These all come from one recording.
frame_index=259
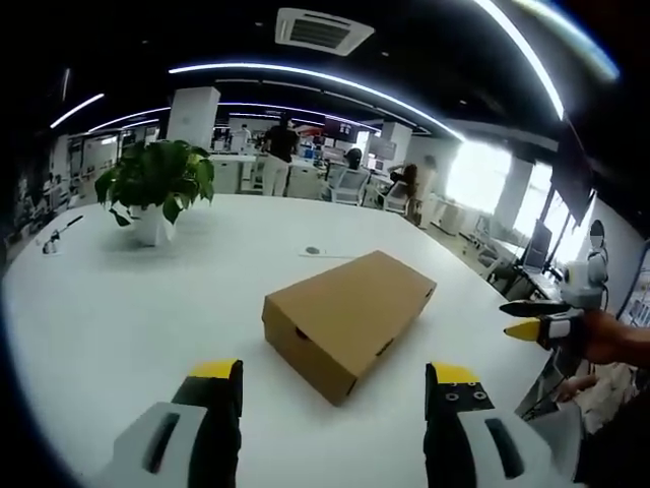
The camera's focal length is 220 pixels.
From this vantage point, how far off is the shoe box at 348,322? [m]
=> The camera depth at the shoe box at 348,322 is 0.3 m.
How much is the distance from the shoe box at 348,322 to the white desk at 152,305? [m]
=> Going straight from the shoe box at 348,322 to the white desk at 152,305 covers 0.4 m.
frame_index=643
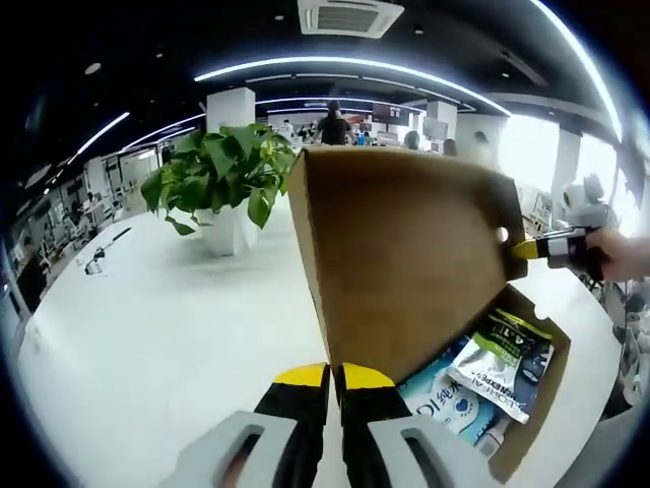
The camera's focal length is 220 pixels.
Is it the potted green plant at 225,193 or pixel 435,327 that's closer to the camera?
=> Comparing how far the potted green plant at 225,193 and pixel 435,327 are from the camera, the nearer is pixel 435,327.
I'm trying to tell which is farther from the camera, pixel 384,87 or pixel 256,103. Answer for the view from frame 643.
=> As for pixel 384,87 and pixel 256,103, the farther away is pixel 256,103.
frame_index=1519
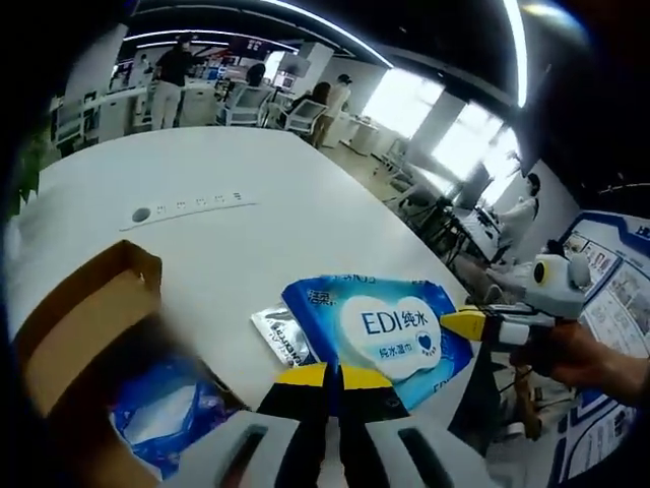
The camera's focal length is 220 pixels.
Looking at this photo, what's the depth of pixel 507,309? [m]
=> The picture puts pixel 507,309 at a depth of 0.2 m.
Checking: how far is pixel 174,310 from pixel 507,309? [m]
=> In the real scene, pixel 174,310 and pixel 507,309 are separated by 0.4 m, point to point.
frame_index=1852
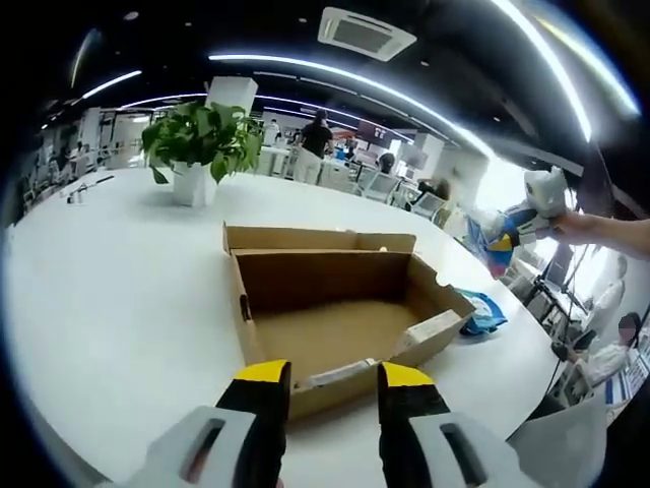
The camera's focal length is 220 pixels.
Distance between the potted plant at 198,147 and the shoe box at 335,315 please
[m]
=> Straight-line distance, the potted plant at 198,147 to the shoe box at 335,315: 0.5 m.
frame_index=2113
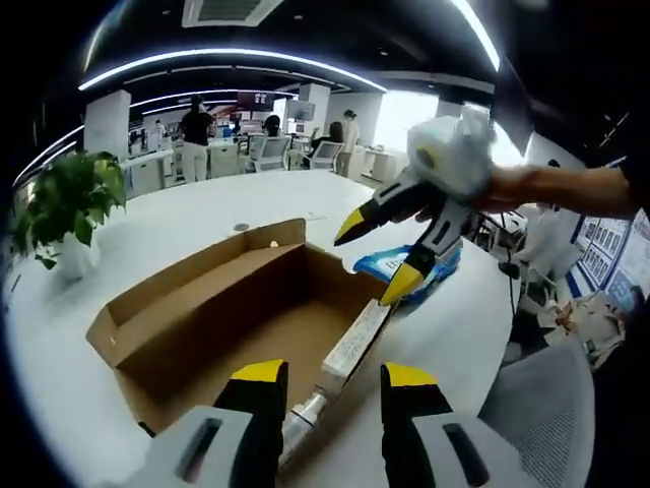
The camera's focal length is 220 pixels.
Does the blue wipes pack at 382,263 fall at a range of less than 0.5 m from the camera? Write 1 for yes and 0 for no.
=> 1
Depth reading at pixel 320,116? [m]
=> The estimated depth of pixel 320,116 from the camera is 4.7 m.
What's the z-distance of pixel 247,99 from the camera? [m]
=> Judging by eye, pixel 247,99 is 2.1 m from the camera.
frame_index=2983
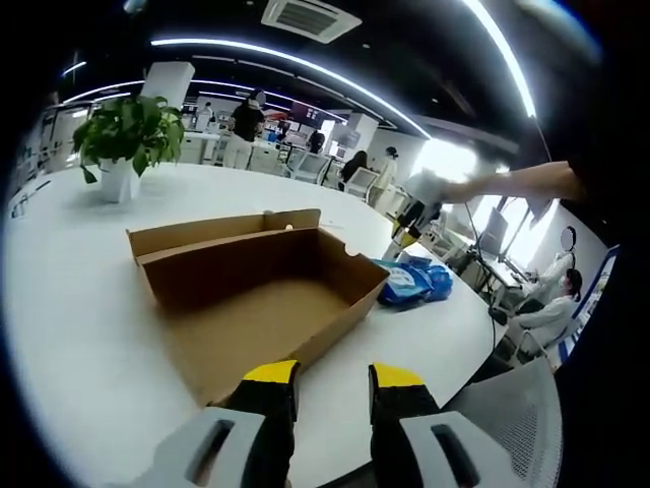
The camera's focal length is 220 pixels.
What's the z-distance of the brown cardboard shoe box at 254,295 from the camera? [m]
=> The camera sees the brown cardboard shoe box at 254,295 at a depth of 0.3 m.
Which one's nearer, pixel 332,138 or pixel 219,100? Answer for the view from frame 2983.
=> Checking pixel 332,138 against pixel 219,100, the one with less depth is pixel 332,138.
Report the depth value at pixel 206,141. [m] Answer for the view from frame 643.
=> The picture puts pixel 206,141 at a depth of 0.3 m.
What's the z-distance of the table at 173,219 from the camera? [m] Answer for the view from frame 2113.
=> In camera coordinates, the table at 173,219 has a depth of 0.5 m.
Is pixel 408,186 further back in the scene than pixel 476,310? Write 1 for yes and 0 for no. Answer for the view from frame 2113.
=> 0
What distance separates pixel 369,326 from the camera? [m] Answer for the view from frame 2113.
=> In camera coordinates, pixel 369,326 has a depth of 0.2 m.
